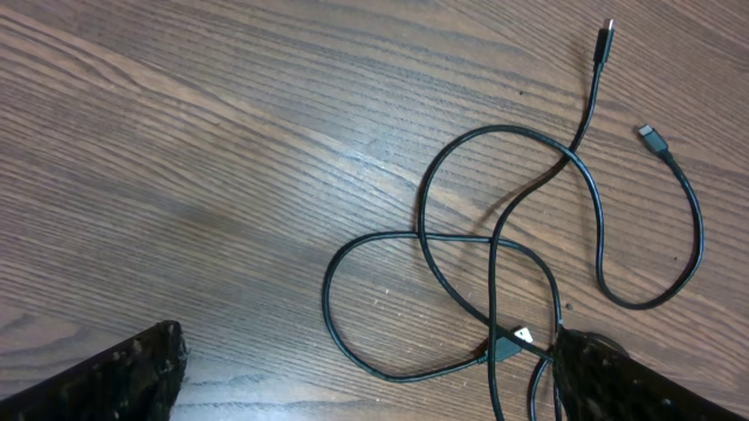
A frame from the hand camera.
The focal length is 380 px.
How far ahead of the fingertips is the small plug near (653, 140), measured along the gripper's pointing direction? 9.3 inches
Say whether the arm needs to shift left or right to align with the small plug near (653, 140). right
